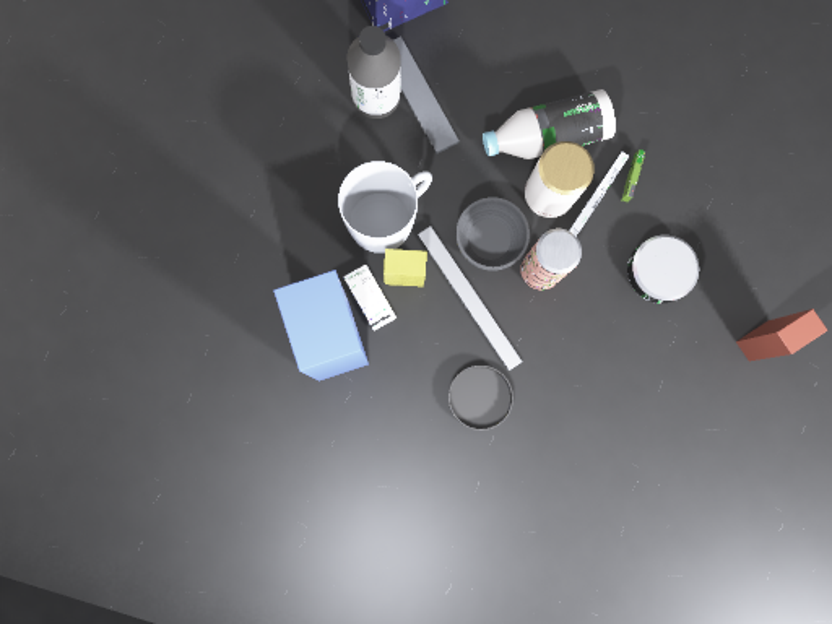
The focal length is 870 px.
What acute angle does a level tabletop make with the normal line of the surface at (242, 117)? 90°
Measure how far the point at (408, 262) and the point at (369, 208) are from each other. 130 mm
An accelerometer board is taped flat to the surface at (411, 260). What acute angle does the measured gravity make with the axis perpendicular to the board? 0°
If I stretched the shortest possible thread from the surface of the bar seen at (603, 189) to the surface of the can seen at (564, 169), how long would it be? 15 mm
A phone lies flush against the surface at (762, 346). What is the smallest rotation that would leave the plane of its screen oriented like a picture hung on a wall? 0°
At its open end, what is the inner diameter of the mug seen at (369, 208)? 91 mm
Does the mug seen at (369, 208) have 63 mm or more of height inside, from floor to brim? yes
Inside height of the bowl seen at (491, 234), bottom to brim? 36 mm
